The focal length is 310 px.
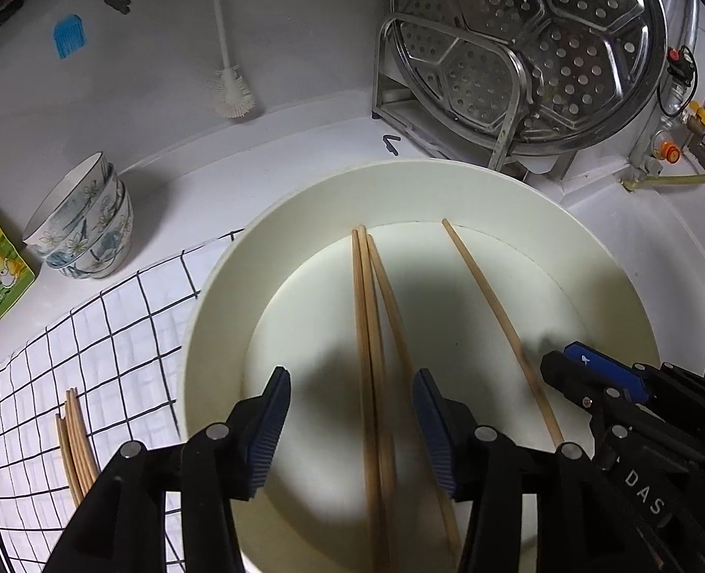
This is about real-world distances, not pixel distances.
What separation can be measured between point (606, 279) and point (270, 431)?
23.7 centimetres

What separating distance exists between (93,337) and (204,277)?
0.13 meters

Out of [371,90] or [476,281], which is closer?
[476,281]

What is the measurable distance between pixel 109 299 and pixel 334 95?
0.36 metres

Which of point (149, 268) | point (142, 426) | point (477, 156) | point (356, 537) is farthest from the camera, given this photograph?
point (477, 156)

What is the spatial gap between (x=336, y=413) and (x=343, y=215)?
13.3 cm

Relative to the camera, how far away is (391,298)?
0.20 metres

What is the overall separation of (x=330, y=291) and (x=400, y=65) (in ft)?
0.95

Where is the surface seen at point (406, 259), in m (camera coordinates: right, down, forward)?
(0.039, -0.020, 0.220)

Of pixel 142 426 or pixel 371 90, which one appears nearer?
pixel 142 426

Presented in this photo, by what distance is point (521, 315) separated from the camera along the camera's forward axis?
198mm

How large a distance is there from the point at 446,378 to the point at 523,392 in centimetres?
5.7

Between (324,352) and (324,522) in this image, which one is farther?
(324,352)

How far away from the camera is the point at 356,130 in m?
0.37

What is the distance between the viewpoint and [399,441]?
0.15 metres

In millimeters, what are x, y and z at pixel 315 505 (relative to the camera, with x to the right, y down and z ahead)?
(-20, 120, 134)

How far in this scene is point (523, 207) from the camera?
203 mm

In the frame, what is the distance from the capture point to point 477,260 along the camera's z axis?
22.1 cm

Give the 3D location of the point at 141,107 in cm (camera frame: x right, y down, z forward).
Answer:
(-23.2, -20.1, 23.1)

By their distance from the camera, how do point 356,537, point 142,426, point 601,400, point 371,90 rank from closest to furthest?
1. point 601,400
2. point 356,537
3. point 142,426
4. point 371,90

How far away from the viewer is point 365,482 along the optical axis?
0.14m

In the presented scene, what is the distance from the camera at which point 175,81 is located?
9.11 inches

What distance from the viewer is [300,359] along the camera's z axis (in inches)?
7.09
